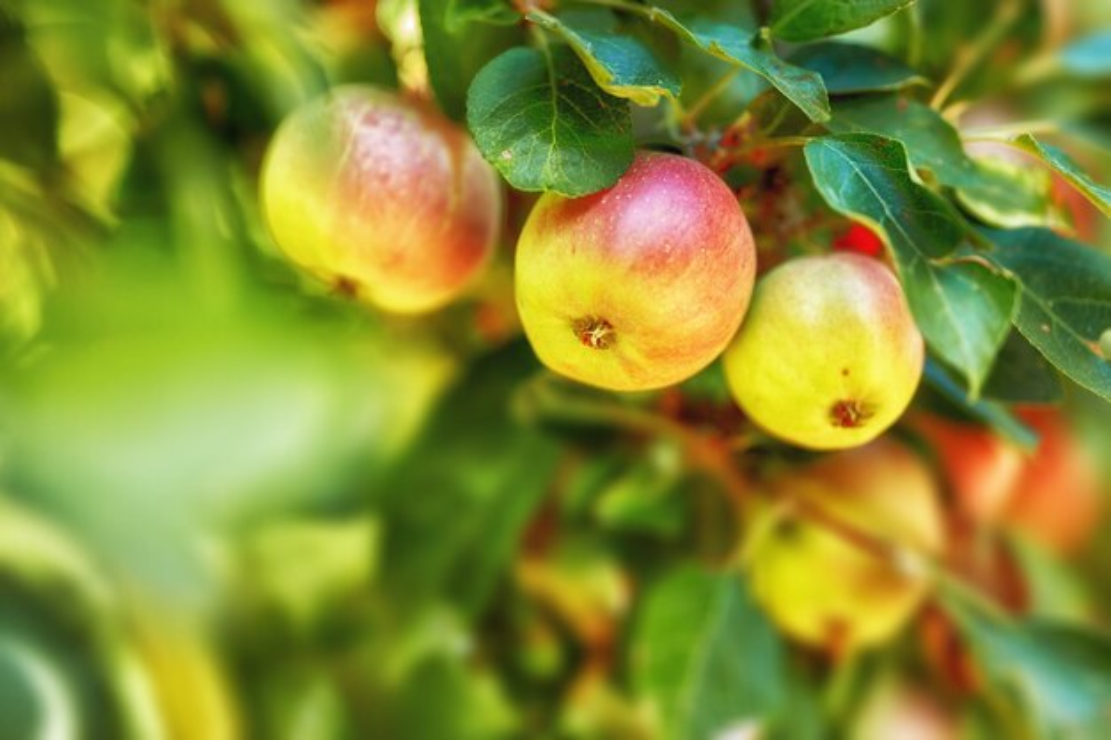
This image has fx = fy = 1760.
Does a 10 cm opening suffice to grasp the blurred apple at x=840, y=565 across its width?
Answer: yes
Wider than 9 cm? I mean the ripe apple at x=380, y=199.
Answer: no
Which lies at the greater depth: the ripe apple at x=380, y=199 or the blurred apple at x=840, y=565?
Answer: the blurred apple
